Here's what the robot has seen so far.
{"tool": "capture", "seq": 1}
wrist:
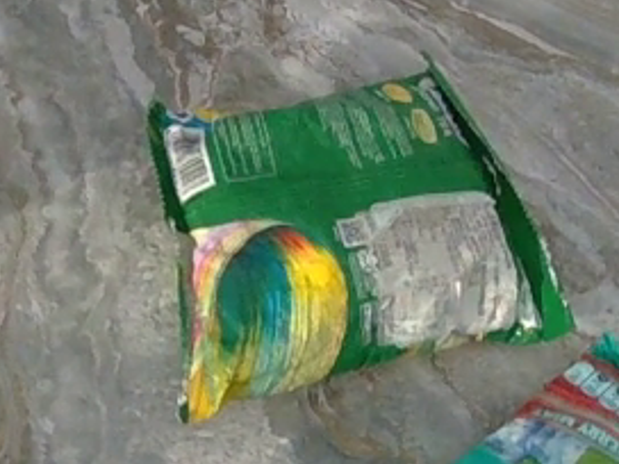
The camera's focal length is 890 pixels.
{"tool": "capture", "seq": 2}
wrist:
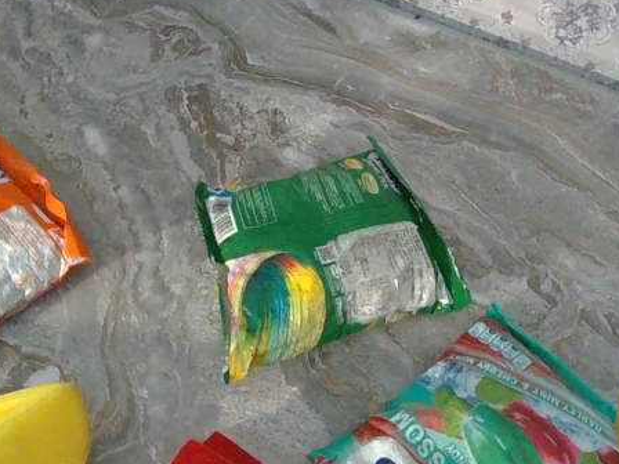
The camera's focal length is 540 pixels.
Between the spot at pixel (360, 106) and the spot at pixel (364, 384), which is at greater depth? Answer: The spot at pixel (360, 106)
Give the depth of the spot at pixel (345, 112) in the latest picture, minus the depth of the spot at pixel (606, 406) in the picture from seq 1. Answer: 3.7 in
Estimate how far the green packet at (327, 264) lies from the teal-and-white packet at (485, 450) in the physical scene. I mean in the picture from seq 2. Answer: 5.1 in
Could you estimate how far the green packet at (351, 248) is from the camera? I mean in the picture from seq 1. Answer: 13.1 in
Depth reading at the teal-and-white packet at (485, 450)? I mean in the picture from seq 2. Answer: 10.9 in
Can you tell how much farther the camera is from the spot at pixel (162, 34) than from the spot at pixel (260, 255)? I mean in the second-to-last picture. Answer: 3.7 in
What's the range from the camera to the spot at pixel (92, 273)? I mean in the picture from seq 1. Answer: 14.3 in
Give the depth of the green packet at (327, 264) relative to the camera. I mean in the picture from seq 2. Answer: 12.6 in
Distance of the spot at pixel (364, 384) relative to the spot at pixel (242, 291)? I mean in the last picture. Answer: 3.7 in
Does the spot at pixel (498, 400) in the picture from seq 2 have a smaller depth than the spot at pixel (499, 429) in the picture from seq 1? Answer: Yes
